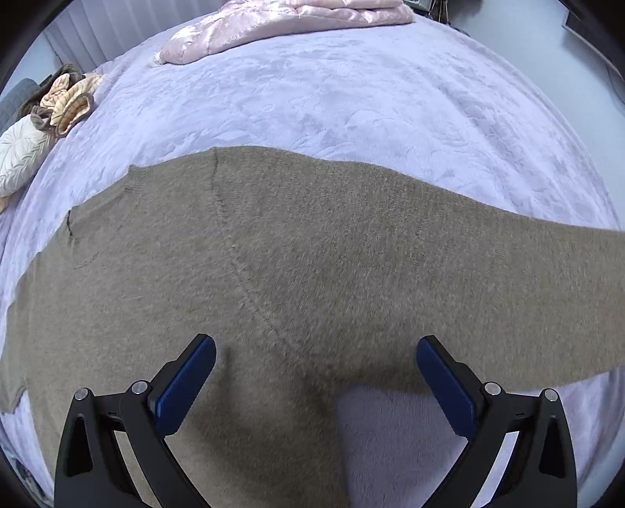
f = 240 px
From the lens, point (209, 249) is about 14 cm away.
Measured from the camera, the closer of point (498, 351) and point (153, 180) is point (498, 351).
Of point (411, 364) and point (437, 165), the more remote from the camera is point (437, 165).
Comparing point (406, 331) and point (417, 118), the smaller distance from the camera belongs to point (406, 331).
